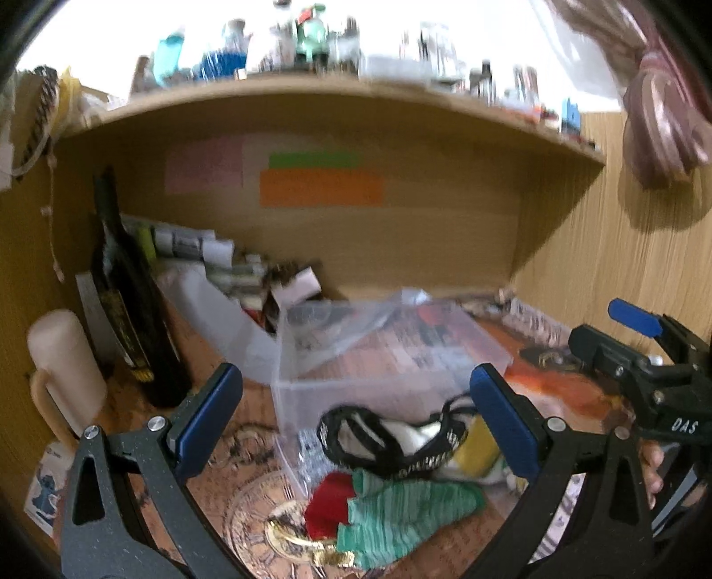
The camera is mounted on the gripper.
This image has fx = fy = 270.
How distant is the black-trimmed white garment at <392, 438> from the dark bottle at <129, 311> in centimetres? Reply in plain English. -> The direct distance between the dark bottle at <129, 311> and the black-trimmed white garment at <392, 438> works out to 28 cm.
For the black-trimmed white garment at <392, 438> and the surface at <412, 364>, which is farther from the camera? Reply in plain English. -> Ranking the black-trimmed white garment at <392, 438> and the surface at <412, 364> by depth, the farther comes out as the surface at <412, 364>.
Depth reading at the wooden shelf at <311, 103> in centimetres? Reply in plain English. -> From the lens, the wooden shelf at <311, 103> is about 23 cm away.
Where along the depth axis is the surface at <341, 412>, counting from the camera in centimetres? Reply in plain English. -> Relative to the camera, the surface at <341, 412> sits at a depth of 21 cm.
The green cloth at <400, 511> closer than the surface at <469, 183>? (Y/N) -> Y
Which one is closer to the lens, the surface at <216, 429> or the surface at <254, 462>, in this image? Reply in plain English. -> From the camera's viewpoint, the closer of the surface at <216, 429> and the surface at <254, 462> is the surface at <216, 429>.
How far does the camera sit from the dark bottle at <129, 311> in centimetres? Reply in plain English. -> The depth at the dark bottle at <129, 311> is 21 cm.
